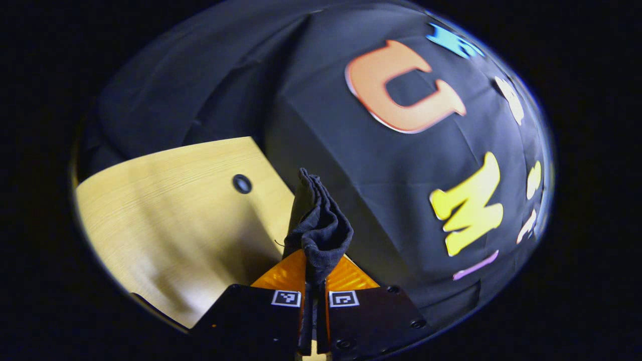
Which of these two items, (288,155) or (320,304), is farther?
(288,155)

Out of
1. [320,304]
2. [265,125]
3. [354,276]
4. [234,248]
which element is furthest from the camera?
[265,125]

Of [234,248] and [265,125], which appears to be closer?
[234,248]

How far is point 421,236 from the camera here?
0.418m

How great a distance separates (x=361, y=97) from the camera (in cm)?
33.7

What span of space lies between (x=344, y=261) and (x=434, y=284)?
75.6cm

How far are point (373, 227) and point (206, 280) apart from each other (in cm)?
44.9

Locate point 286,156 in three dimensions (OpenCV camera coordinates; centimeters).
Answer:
(-9.8, -9.1, 45.1)

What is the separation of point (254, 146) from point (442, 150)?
56.0 centimetres

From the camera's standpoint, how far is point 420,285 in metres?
0.463

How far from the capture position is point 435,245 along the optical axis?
1.342 ft

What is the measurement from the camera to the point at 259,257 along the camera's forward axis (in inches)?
10.79

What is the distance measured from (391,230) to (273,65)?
0.679 metres

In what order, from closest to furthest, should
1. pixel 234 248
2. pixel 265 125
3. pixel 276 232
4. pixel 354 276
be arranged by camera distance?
1. pixel 354 276
2. pixel 234 248
3. pixel 276 232
4. pixel 265 125

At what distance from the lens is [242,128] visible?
48.1 cm

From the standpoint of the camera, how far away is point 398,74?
28.9 centimetres

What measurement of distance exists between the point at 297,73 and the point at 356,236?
0.583 meters

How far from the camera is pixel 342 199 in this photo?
44.1 cm

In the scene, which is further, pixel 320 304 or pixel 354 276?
pixel 354 276

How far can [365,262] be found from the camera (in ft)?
1.697

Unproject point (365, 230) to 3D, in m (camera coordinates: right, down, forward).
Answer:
(0.141, 0.162, 0.459)

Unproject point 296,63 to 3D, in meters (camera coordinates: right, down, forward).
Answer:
(-0.065, -0.383, 0.327)

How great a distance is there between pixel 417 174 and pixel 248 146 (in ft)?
1.645
